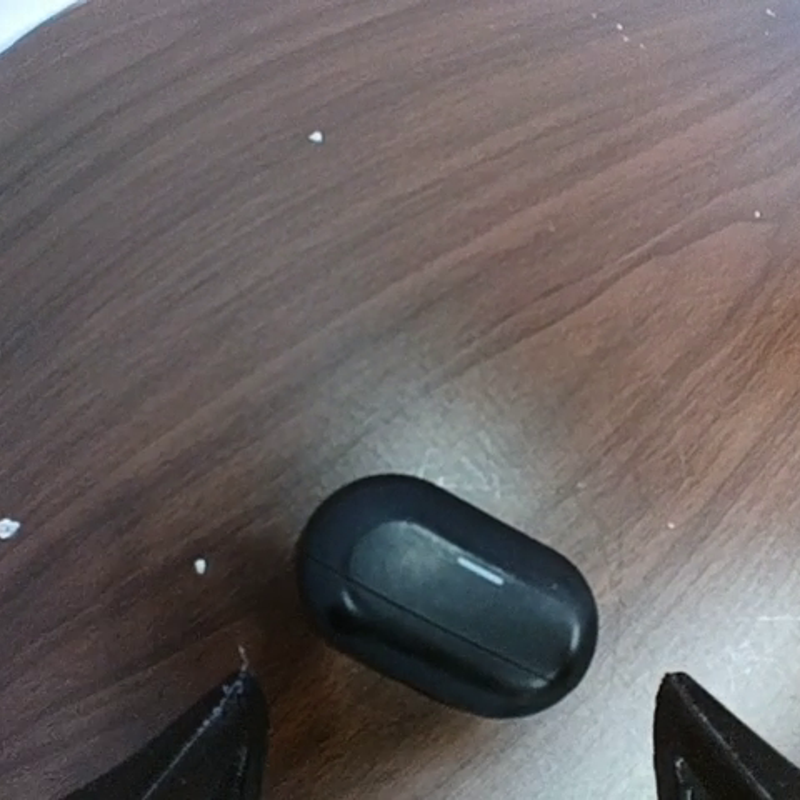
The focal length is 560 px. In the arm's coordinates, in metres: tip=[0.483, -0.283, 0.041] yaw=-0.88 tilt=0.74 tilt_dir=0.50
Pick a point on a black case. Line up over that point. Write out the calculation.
Black case: at (419, 584)
Where the gripper would land: (452, 698)
Offset right in the picture ≈ -0.008 m
Offset up in the picture ≈ 0.023 m
Picture right, in the arm's axes = (cos(yaw), sin(yaw)) = (cos(-0.88), sin(-0.88)) = (0.637, -0.771)
Picture up, in the arm's axes = (-sin(yaw), cos(yaw)) = (0.771, 0.637)
Move = offset right * picture right + offset up * picture up = -0.008 * (0.637, -0.771) + 0.023 * (0.771, 0.637) = (0.013, 0.021) m
Target = tip + move = (0.483, -0.283) + (0.013, 0.021) = (0.496, -0.262) m
Length of the move = sqrt(0.013^2 + 0.021^2) = 0.025 m
Already lined up (within 0.02 m)? 0.025 >= 0.02, so no
